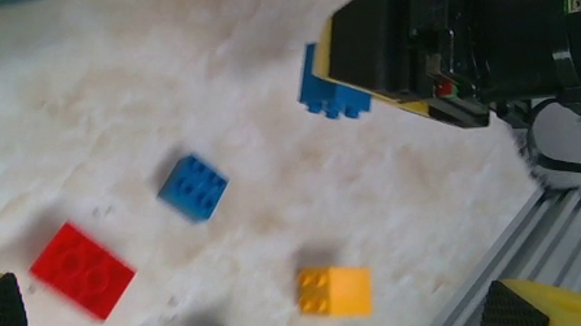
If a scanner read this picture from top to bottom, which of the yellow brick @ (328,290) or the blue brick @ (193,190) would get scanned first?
the blue brick

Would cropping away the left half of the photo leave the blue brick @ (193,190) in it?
no

